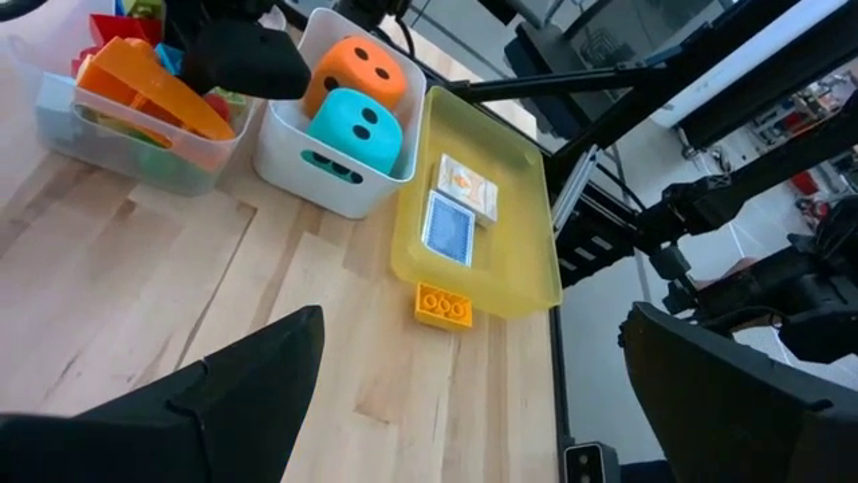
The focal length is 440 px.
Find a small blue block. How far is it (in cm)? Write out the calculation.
Position in the image: (353, 125)
Edges: (320, 106), (400, 148)
Span in the image = sqrt((400 - 320)^2 + (148 - 106)^2) = 90 px
Real span: about 8.0 cm
Depth = focal length * real span / span in the image = 440 * 8.0 / 90 = 39.1 cm
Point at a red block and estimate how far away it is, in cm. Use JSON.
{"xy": [109, 26], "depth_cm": 34.5}
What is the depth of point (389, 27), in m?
0.649
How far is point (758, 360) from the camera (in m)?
0.073
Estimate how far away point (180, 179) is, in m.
0.340
